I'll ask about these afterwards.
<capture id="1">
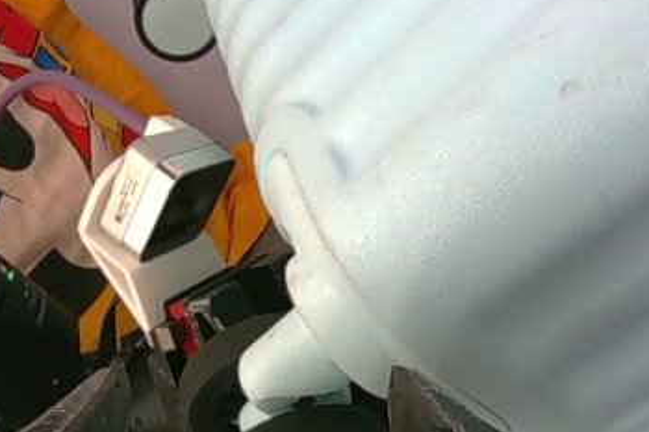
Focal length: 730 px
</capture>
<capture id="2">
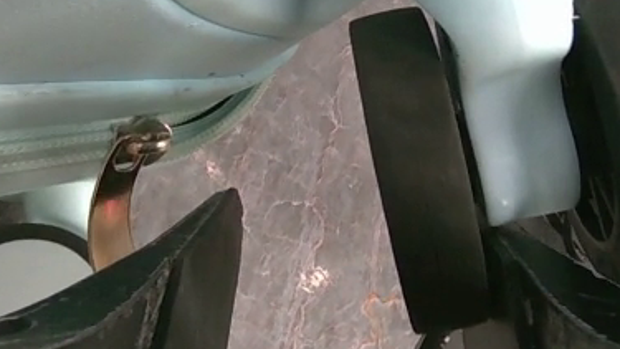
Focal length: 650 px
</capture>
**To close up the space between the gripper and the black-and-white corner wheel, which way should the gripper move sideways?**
Right

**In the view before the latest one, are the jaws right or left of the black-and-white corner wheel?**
Right

